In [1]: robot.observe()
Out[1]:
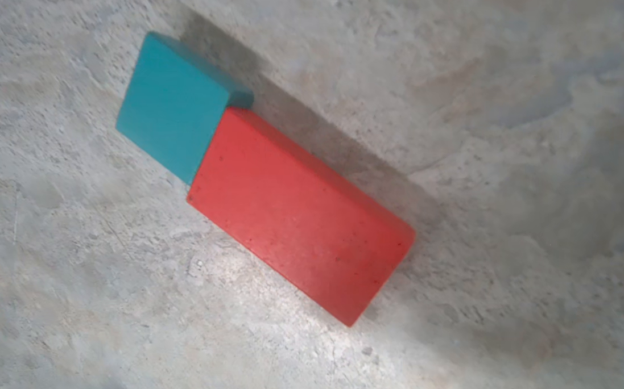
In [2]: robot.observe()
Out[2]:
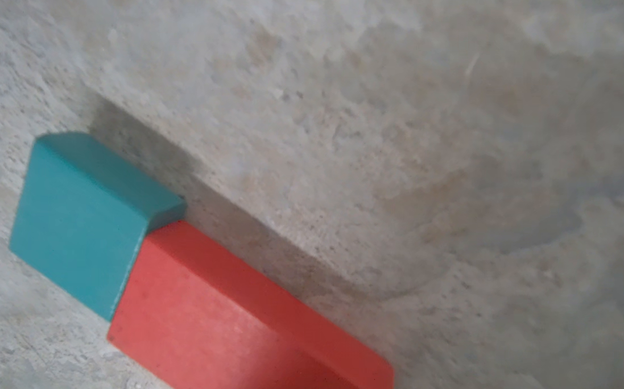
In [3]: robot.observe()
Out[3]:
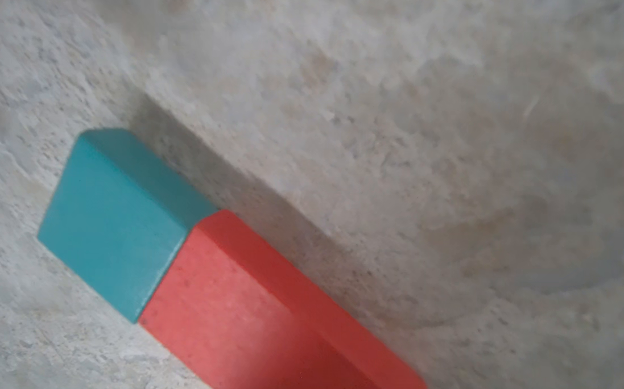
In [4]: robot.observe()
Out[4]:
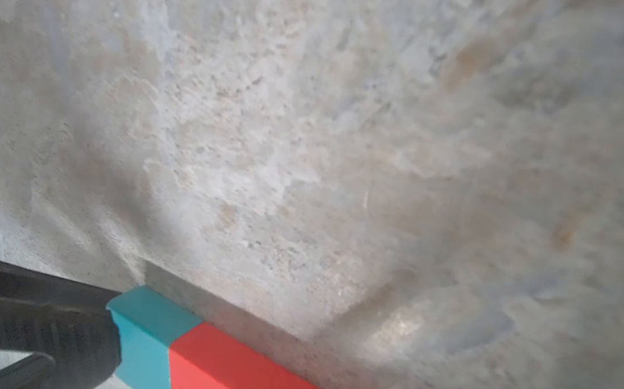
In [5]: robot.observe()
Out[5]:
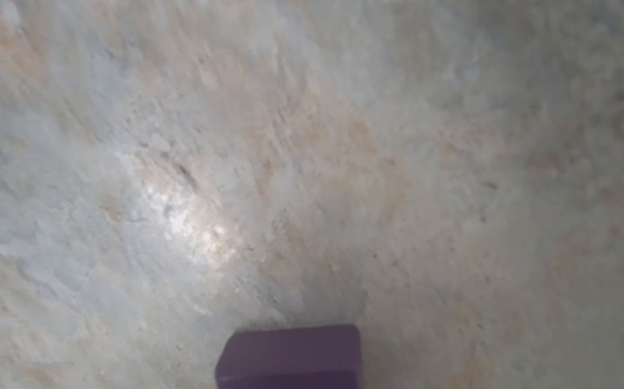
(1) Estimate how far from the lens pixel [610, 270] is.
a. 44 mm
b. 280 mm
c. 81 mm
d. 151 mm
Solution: c
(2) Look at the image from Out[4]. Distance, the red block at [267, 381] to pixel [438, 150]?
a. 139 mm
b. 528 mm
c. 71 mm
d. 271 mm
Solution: c
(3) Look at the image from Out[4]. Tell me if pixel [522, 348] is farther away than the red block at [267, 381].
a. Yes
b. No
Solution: b
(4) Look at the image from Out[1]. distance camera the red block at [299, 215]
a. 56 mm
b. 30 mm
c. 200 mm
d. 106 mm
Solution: d
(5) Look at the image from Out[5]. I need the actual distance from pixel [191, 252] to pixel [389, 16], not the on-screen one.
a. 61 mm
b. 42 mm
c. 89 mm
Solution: a
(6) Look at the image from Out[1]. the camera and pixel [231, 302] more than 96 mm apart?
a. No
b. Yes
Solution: b
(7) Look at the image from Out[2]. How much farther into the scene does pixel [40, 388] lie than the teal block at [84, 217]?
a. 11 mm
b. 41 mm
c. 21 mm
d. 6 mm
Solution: b
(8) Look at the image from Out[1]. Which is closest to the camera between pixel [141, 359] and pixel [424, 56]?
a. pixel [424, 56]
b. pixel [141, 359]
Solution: a
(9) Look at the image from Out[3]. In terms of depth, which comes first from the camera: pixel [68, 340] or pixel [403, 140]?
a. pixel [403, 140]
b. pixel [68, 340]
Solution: a
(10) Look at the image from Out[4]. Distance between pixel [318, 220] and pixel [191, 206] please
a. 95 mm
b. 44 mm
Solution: b
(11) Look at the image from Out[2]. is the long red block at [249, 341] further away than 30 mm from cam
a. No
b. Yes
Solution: b
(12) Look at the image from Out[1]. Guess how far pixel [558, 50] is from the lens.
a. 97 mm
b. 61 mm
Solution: a
